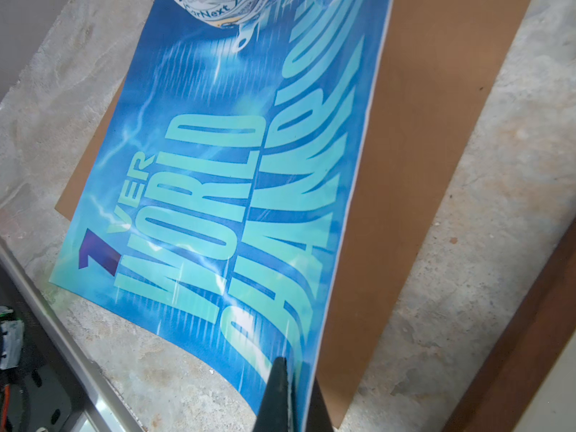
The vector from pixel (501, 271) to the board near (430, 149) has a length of 75 mm.
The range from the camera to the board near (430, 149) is 150 mm.
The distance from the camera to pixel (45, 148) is 277 mm.
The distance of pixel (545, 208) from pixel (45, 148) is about 432 mm.
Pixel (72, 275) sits 218 mm from the camera.
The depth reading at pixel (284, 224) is 145 mm.
